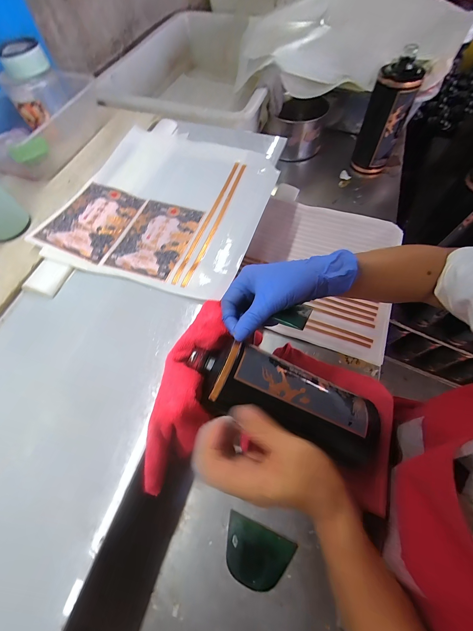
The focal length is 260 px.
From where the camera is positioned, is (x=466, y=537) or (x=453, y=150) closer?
(x=466, y=537)

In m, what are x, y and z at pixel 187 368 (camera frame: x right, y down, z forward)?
(-0.051, 0.054, 0.265)

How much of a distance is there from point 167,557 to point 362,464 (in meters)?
0.255

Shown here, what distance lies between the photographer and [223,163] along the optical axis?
44.5cm

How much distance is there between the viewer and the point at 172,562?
30.5 centimetres

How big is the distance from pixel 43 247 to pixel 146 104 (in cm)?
38.9

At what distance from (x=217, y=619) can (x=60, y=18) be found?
997mm

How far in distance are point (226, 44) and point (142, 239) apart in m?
0.823

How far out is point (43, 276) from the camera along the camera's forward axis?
1.105 feet

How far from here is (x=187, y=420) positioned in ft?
0.816

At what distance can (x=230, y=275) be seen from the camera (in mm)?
333

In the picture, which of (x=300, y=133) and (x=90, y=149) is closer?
(x=90, y=149)

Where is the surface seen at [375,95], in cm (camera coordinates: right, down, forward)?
(26.3, -41.5, 48.7)

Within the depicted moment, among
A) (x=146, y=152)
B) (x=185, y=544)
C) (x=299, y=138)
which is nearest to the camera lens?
(x=185, y=544)

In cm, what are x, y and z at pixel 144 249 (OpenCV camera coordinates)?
(-12.9, -9.3, 36.2)

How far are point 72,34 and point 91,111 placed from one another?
221 mm

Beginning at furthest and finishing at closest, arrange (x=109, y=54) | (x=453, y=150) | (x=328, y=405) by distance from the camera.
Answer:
(x=453, y=150)
(x=109, y=54)
(x=328, y=405)

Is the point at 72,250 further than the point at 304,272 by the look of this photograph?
Yes

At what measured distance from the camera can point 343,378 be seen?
0.358m

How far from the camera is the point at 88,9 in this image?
1.821 feet

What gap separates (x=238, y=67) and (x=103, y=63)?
12.95 inches

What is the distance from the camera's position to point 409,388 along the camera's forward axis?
3.289 feet

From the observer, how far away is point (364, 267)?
0.976ft
